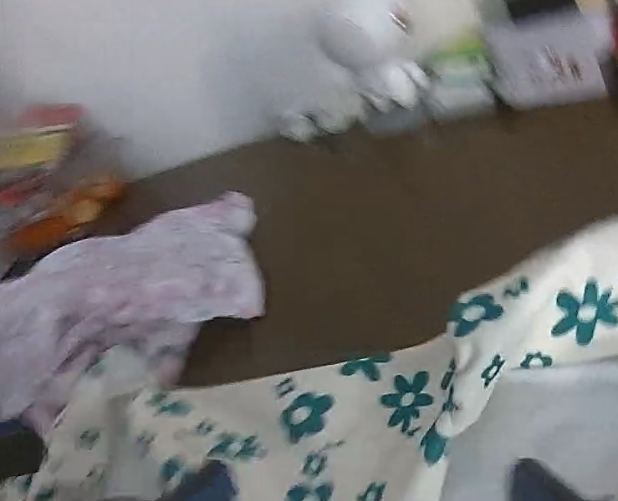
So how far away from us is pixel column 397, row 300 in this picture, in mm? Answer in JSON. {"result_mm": 360}
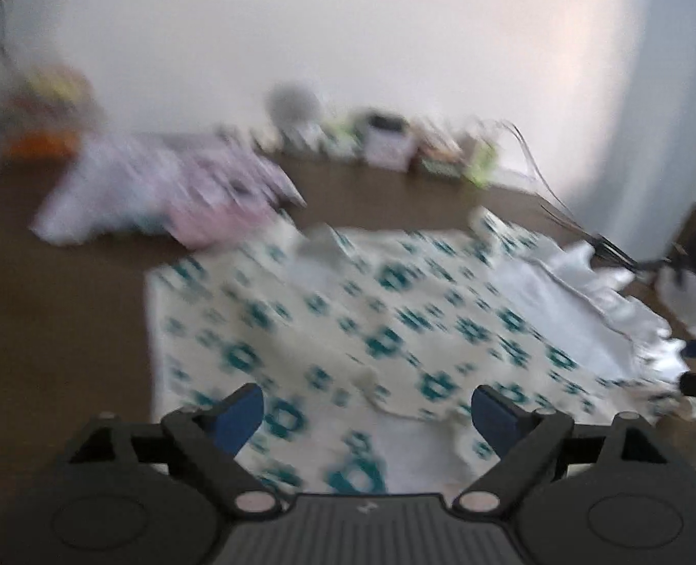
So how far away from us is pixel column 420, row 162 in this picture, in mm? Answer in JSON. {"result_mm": 696}
